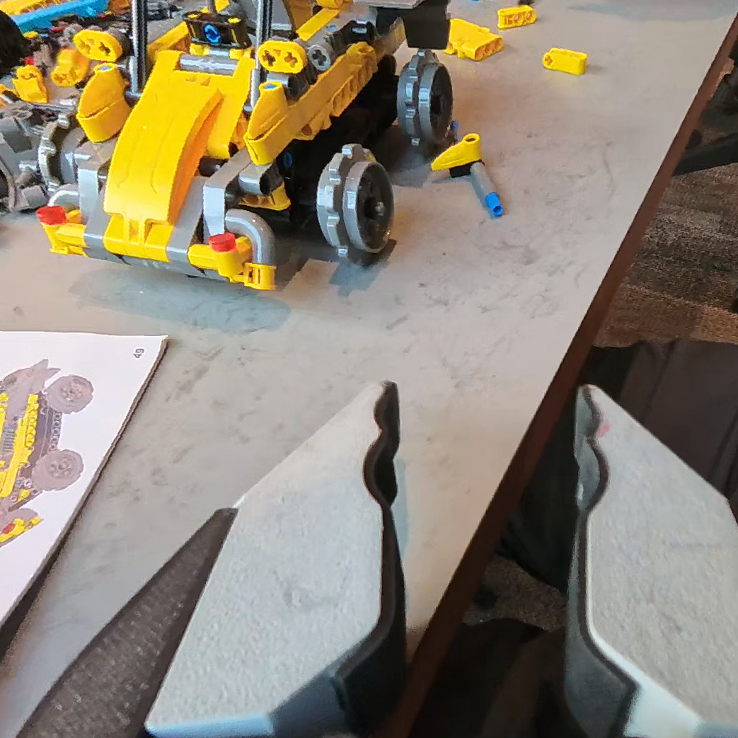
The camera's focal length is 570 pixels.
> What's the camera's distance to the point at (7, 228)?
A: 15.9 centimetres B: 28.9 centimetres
B
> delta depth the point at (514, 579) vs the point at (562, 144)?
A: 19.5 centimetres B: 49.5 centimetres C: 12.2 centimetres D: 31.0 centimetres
B
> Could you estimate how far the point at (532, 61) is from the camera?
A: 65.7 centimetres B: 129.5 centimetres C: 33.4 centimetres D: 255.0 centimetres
C
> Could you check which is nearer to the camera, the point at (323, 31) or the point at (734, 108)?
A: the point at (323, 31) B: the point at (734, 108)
A
